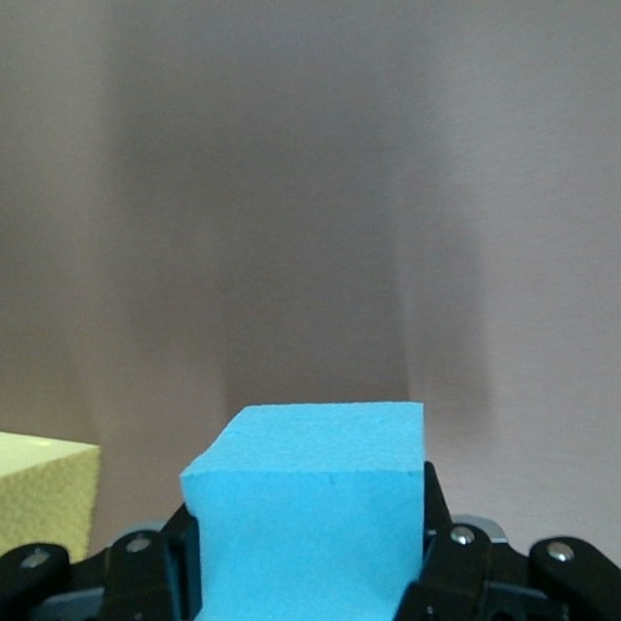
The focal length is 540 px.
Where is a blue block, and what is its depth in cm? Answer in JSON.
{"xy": [306, 493], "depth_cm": 11.3}
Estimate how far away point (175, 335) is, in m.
0.213
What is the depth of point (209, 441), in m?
0.206
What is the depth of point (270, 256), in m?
0.212
